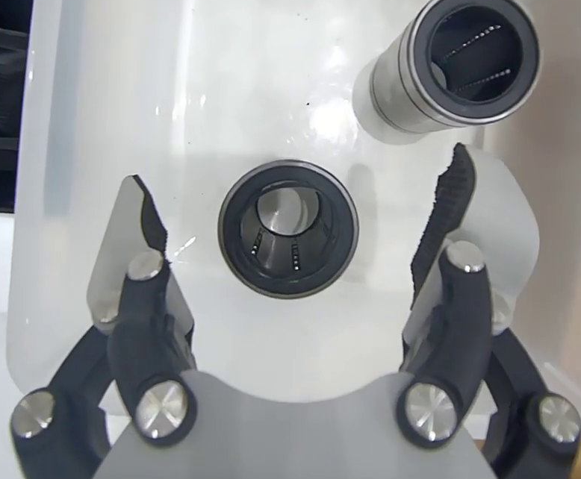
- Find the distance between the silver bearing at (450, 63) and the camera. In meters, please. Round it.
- approximately 0.16 meters
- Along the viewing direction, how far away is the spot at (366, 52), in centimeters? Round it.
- approximately 18 centimeters
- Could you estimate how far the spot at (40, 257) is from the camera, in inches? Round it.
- approximately 4 inches
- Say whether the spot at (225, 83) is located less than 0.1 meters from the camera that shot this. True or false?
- false
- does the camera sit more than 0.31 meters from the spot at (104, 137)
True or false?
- false
